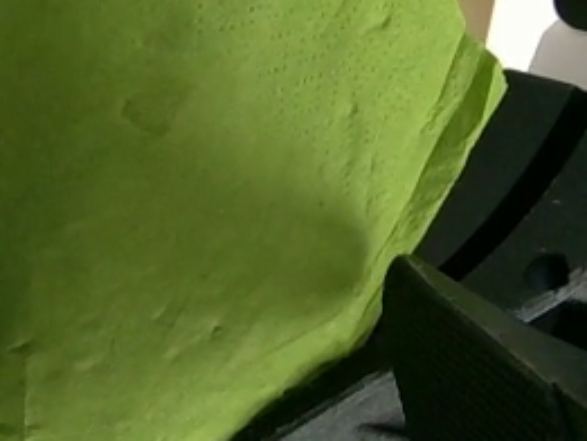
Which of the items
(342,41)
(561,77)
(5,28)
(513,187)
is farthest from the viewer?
(561,77)

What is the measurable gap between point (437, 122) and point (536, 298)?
0.042 metres

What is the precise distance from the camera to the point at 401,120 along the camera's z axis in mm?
139

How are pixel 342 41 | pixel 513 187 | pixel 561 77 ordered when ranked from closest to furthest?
pixel 342 41, pixel 513 187, pixel 561 77

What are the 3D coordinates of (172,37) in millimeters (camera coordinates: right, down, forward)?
(-15, -23, 107)

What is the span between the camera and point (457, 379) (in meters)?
0.118

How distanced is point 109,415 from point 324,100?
0.056m

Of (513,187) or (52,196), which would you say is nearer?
(52,196)

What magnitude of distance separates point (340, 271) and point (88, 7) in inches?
2.54

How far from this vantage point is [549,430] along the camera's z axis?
0.091 metres

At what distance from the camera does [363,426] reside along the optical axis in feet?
0.519

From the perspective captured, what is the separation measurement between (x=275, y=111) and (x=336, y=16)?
0.049 ft

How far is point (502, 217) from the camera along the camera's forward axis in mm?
189

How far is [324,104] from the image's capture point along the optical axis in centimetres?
12.6

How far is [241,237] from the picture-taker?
0.420 feet

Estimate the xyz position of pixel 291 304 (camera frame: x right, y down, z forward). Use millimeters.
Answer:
(-1, 13, 142)

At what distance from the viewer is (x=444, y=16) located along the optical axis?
13.3 cm

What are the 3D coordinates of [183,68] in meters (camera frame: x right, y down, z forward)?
(-0.014, -0.019, 0.109)

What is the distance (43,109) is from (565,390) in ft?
0.217

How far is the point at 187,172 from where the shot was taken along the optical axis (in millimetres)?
117

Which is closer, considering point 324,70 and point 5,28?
point 5,28

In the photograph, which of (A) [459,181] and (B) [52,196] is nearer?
(B) [52,196]

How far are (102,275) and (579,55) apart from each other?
0.149 m
